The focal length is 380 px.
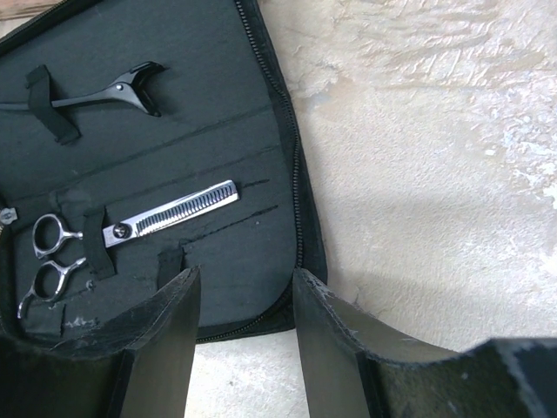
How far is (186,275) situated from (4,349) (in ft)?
0.317

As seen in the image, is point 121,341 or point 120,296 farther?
point 120,296

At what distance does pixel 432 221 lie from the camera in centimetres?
16.5

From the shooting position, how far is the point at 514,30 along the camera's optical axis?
6.38 inches

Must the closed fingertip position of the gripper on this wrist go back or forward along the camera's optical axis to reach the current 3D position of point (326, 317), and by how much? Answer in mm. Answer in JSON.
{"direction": "back", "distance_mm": 54}

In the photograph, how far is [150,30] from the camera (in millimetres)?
184

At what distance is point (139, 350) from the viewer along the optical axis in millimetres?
65

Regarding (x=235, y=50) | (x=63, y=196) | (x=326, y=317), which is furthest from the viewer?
(x=63, y=196)

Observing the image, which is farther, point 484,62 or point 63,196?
point 63,196

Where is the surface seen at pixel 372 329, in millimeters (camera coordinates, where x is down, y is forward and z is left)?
(27, 86, -21)

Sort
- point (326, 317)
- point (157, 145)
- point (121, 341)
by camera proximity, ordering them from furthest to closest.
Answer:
point (157, 145) > point (326, 317) > point (121, 341)

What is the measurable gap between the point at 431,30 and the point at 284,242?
4.51 inches

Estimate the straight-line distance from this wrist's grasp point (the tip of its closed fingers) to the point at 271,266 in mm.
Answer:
32

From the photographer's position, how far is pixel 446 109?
16.7cm

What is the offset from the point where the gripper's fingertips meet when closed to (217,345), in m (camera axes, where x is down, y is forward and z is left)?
(0.042, 0.044, 0.018)

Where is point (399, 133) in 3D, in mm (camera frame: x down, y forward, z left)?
(-33, 173, -54)

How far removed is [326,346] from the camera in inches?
3.18

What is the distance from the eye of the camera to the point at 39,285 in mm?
225

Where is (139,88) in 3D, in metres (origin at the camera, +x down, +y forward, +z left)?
(-0.062, 0.190, 0.072)

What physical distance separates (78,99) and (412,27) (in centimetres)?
16.8

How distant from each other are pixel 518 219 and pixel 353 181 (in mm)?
66

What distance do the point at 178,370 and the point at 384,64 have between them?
6.09 inches

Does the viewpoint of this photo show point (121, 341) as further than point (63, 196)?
No

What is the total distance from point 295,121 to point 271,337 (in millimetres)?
105

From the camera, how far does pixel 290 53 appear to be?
193mm

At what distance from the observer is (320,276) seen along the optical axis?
17.1 cm

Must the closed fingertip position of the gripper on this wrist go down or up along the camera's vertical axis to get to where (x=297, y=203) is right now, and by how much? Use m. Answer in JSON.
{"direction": "up", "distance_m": 0.031}
